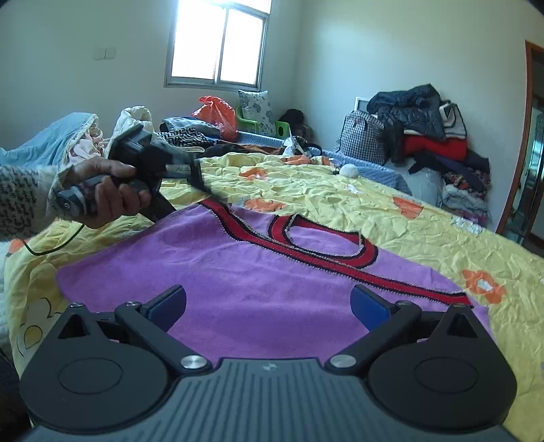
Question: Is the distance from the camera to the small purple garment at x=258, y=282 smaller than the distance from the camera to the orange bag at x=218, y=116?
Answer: Yes

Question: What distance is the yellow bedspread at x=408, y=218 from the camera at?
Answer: ~53.2 centimetres

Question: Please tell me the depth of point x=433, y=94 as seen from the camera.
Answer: ~167.2 centimetres

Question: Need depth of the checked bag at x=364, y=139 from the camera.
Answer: ~177.0 centimetres

